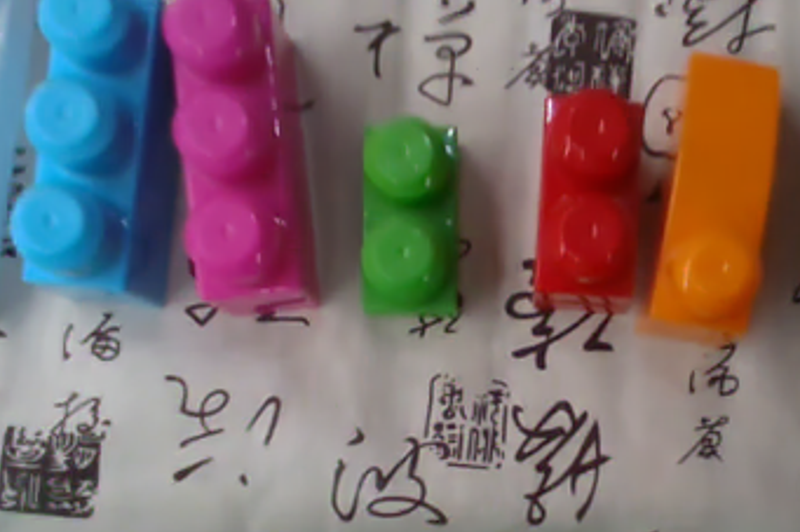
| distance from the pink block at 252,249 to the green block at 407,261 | 4.7 cm |
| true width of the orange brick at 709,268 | 3.0 cm |
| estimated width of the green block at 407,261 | 3.0 cm |
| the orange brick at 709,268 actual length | 9.4 cm |
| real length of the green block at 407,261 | 6.2 cm |
